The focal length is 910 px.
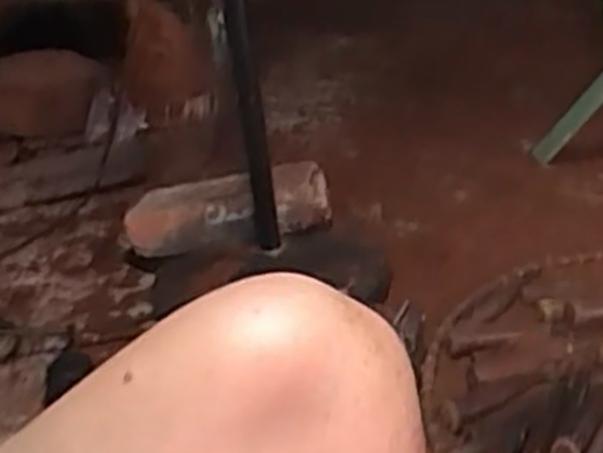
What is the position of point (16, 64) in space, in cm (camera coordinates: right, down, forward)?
(-44.6, -26.2, 153.0)

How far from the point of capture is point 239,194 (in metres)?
1.155

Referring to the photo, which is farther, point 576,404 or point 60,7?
point 60,7

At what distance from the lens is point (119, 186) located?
143.8cm

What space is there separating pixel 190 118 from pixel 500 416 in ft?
2.628

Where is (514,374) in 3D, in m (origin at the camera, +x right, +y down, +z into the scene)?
(0.214, 0.150, 0.905)

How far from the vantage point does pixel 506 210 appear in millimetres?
1262

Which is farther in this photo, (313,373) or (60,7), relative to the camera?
(60,7)

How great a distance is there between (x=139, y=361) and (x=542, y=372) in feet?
2.009

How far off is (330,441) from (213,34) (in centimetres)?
148.5

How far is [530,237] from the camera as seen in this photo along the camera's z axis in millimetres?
1178

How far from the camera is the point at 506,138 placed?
1.445 m

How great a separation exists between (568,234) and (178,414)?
2.980 ft

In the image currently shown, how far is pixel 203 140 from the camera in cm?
145.3

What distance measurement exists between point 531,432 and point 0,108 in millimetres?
1041

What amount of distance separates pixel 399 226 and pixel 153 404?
93.9cm

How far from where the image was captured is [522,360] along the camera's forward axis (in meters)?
0.929

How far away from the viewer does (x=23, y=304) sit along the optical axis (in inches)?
46.61

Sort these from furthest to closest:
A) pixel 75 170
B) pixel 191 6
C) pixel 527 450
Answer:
1. pixel 191 6
2. pixel 75 170
3. pixel 527 450

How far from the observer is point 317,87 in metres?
1.730

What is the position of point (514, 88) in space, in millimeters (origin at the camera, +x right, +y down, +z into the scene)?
(372, -242, 1546)

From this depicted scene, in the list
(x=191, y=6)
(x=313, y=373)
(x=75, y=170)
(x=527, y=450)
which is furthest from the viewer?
(x=191, y=6)

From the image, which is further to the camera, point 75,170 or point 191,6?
point 191,6
